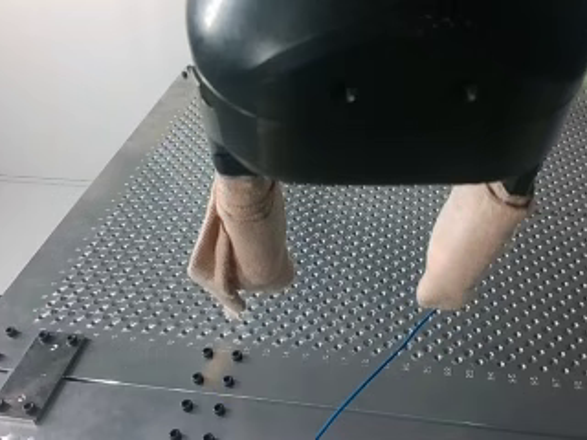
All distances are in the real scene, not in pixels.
line length the spot at pixel (x=149, y=173) to the spot at pixel (x=22, y=28) - 41.2 inches
spatial distance the spot at pixel (x=488, y=406) to the spot at pixel (x=199, y=228) - 16.5 inches
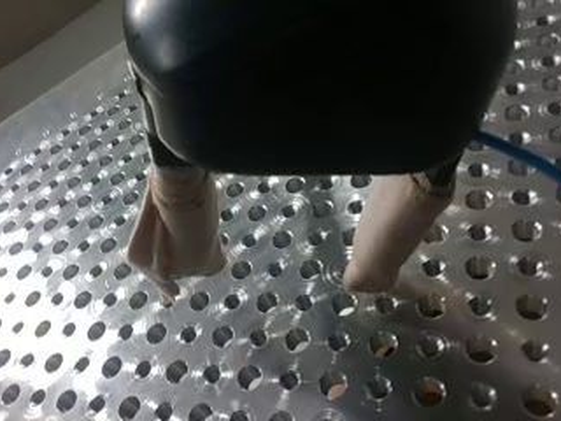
line length the spot at pixel (x=418, y=313) to the spot at pixel (x=204, y=318) - 3.0 inches
spatial distance the spot at pixel (x=23, y=134) to the spot at pixel (x=349, y=190) - 9.0 inches
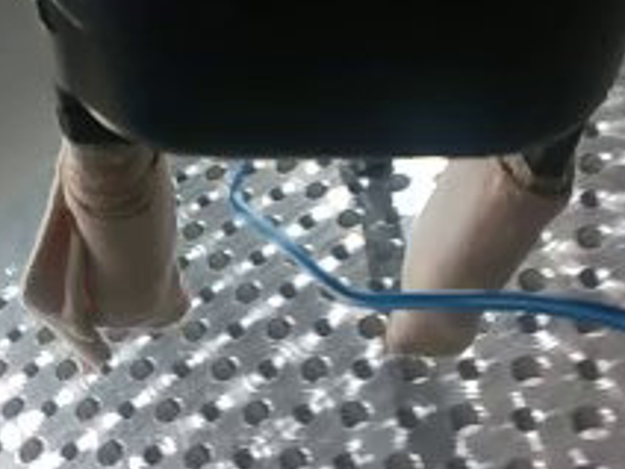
line length the spot at pixel (x=290, y=184) to the spot at pixel (x=293, y=414) - 3.7 inches
spatial distance the spot at pixel (x=325, y=199) to the spot at pixel (x=266, y=249) - 1.0 inches
